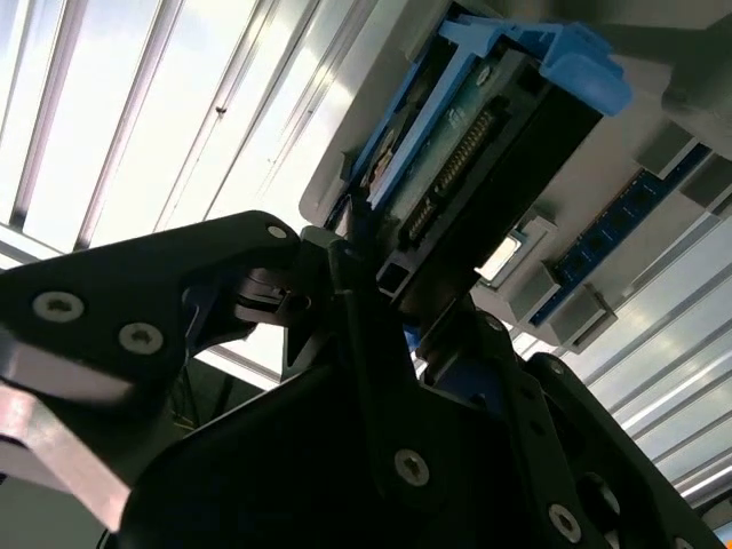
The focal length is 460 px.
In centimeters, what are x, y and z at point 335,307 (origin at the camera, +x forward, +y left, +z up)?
(9.7, 0.6, -0.7)

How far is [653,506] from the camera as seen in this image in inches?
3.25

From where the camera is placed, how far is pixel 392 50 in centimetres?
22.3

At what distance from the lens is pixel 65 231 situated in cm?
28.7

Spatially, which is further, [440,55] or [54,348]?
[440,55]

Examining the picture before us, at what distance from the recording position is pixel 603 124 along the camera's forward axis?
0.779 ft

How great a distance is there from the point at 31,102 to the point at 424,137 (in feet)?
0.772

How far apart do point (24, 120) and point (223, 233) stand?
23.4 cm

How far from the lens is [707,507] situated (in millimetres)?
411

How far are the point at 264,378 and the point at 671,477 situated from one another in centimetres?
37.2

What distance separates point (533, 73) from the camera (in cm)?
9.5

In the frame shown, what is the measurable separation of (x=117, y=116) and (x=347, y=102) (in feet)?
0.420

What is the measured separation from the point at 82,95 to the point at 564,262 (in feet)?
0.950

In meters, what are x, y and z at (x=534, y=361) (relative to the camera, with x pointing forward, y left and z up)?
(0.119, -0.045, -0.024)

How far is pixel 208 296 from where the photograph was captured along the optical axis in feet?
0.309

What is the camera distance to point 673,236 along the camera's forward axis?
0.271 metres

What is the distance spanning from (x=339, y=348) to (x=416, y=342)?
4.1cm

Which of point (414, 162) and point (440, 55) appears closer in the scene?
point (414, 162)

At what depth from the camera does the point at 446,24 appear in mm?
177

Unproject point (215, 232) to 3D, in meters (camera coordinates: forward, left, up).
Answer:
(0.098, 0.032, 0.009)

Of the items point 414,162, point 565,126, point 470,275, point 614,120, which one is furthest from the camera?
point 614,120

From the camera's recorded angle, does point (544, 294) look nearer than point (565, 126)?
No

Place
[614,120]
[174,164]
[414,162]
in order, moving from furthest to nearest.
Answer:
[174,164]
[614,120]
[414,162]
